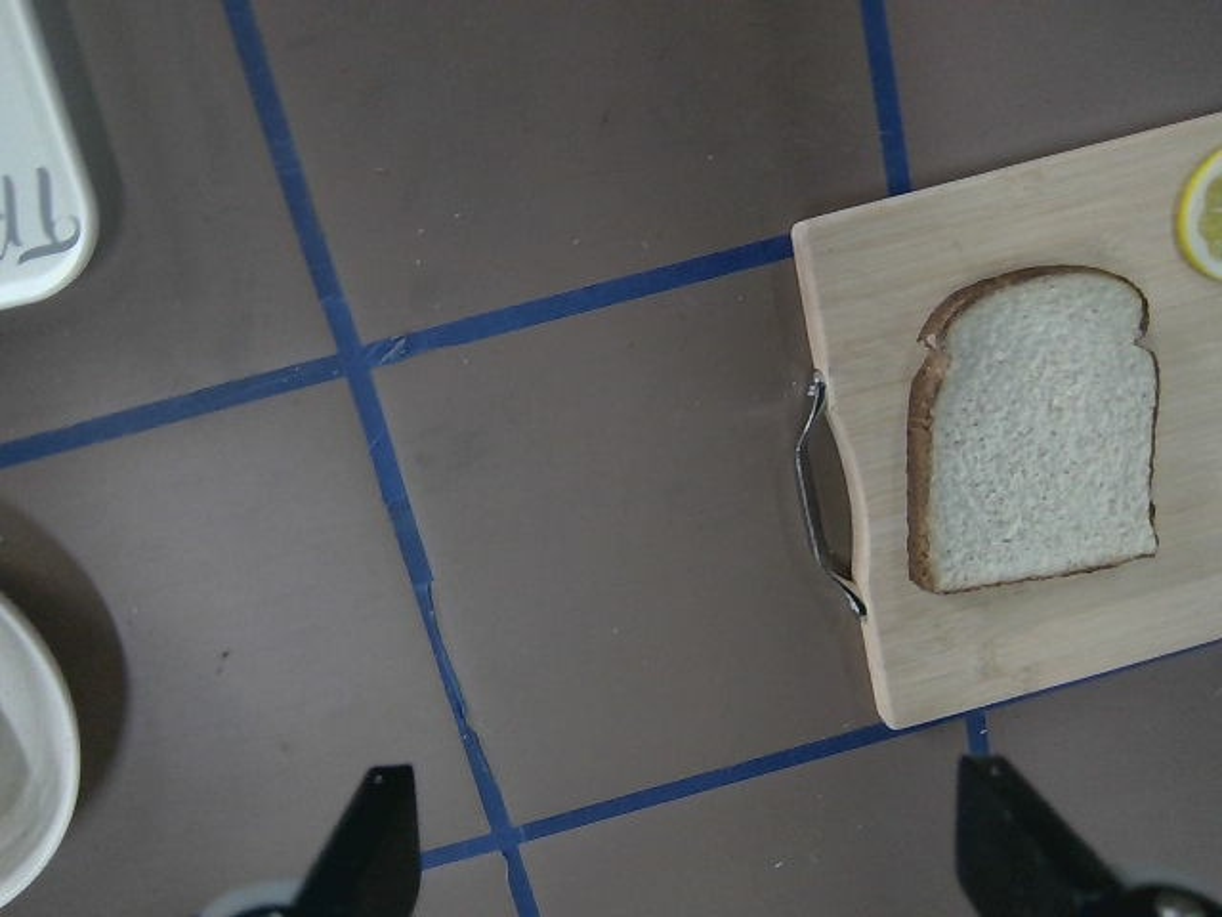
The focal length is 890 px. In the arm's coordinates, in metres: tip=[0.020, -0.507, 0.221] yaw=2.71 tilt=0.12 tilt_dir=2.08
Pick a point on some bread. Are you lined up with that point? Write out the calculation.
Bread: pixel (1033, 400)
Where the gripper would land: (593, 497)
Offset right in the picture ≈ 0.187 m
Offset up in the picture ≈ 0.040 m
Picture right, in the arm's axes = (cos(yaw), sin(yaw)) = (cos(2.71), sin(2.71)) = (-0.908, 0.418)
Picture up, in the arm's axes = (-sin(yaw), cos(yaw)) = (-0.418, -0.908)
Move = offset right × picture right + offset up × picture up = 0.187 × (-0.908, 0.418) + 0.040 × (-0.418, -0.908) = (-0.187, 0.042) m
Target = tip + move = (0.020, -0.507) + (-0.187, 0.042) = (-0.167, -0.465) m
Distance to move = √((-0.187)² + 0.042²) = 0.192 m
Lined up (within 0.02 m)? 0.192 ≥ 0.02, so no
